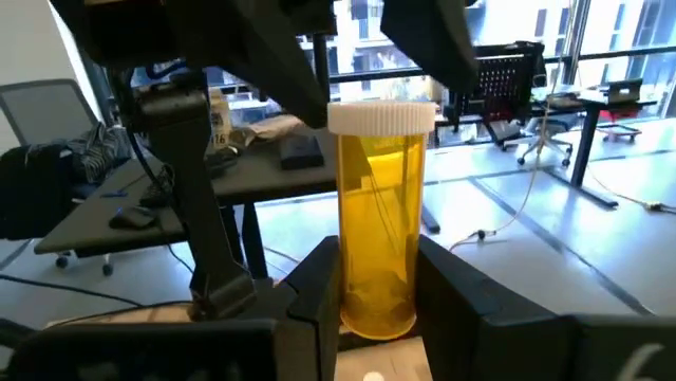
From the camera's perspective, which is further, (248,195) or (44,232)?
(44,232)

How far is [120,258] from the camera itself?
7.416ft

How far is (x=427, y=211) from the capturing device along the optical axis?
8.860ft

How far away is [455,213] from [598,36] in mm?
2747

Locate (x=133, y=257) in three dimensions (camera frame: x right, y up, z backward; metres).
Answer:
(-1.413, -0.449, -2.265)

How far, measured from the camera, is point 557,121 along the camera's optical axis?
3652 millimetres

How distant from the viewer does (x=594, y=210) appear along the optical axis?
8.408 ft

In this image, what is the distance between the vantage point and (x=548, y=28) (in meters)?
3.454

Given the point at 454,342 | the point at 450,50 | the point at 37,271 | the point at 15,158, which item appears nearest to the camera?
the point at 454,342

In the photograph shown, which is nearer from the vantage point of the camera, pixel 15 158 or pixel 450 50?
pixel 450 50

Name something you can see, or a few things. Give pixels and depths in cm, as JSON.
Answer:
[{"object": "yellow-orange medicine bottle", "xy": [381, 212], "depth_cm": 8.5}]

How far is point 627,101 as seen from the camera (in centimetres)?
255.0

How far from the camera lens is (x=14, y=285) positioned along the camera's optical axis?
208.1 cm

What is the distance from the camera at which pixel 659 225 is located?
2.326 metres

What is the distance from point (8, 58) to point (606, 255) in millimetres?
4443

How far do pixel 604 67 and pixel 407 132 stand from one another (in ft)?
15.722

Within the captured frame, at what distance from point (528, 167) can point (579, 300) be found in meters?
1.865

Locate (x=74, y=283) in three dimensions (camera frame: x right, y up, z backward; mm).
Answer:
(-1638, -560, -2044)
